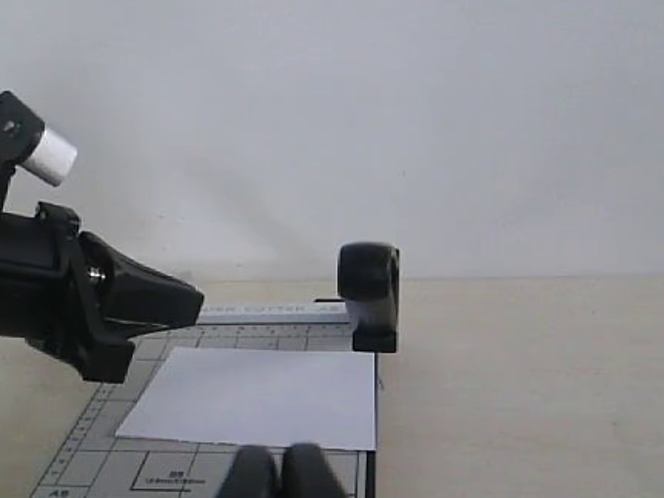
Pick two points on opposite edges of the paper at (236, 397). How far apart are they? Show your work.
True size ≈ 14.5 cm
Endpoints: (141, 395), (374, 401)
Apparent size = sqrt((374 - 141)^2 + (401 - 395)^2) = 233 px
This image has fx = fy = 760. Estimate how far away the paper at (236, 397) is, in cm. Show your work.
Depth = focal length * true size / apparent size = 760 * 14.5 / 233 = 47.3 cm
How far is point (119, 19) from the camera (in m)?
0.626
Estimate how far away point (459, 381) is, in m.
0.531
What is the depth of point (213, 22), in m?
0.617
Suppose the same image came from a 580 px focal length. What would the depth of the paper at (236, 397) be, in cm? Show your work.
Depth = focal length * true size / apparent size = 580 * 14.5 / 233 = 36.1 cm
